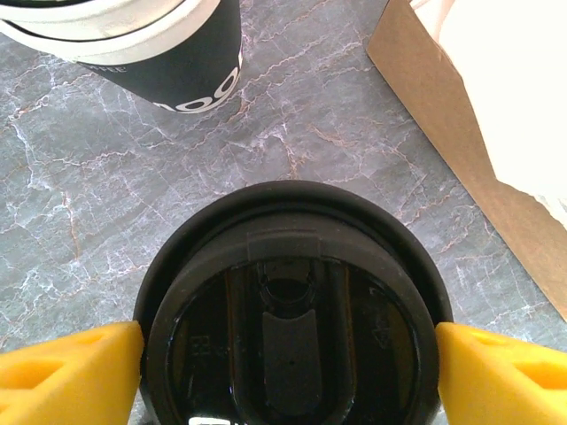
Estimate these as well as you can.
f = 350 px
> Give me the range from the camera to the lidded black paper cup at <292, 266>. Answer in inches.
3.3
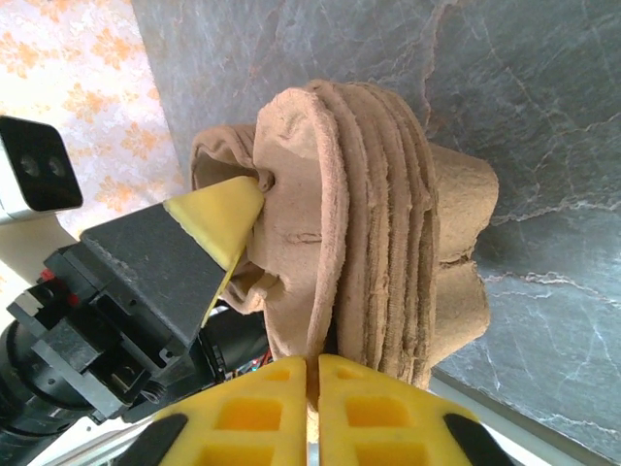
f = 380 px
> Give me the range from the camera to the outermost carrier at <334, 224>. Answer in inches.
3.4
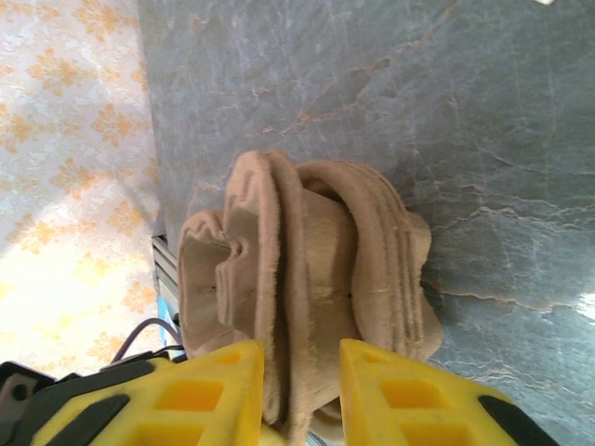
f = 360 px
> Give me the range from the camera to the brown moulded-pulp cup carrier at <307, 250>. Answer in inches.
4.2
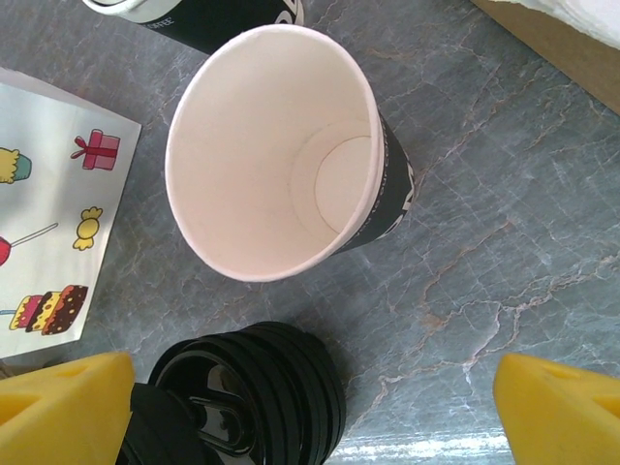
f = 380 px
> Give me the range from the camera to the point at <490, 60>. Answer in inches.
7.8
